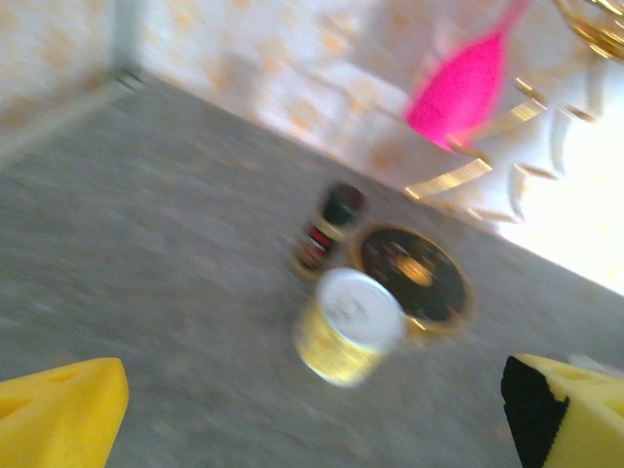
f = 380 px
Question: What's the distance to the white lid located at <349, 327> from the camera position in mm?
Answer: 303 mm.

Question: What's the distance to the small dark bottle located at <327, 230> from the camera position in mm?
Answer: 361 mm.

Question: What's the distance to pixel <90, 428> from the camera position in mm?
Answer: 82 mm.

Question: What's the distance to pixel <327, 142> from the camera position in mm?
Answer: 612 mm.

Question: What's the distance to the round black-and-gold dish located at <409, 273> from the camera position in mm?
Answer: 444 mm.

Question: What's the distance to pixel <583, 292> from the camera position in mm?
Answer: 602 mm.

